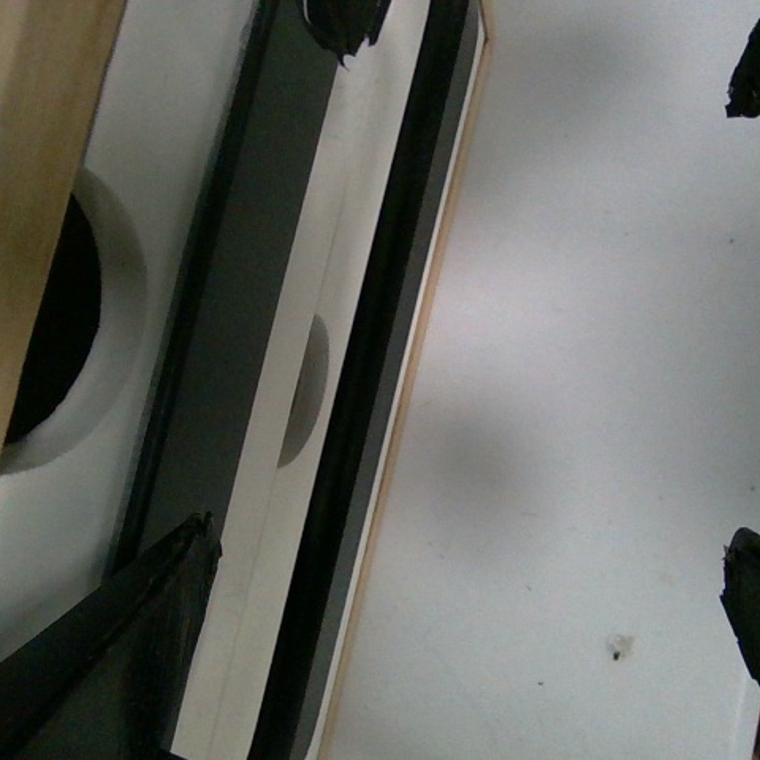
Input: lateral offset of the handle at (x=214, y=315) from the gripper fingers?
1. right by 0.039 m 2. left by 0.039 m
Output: 2. left by 0.039 m
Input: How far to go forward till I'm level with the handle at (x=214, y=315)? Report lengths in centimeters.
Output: 1.6 cm
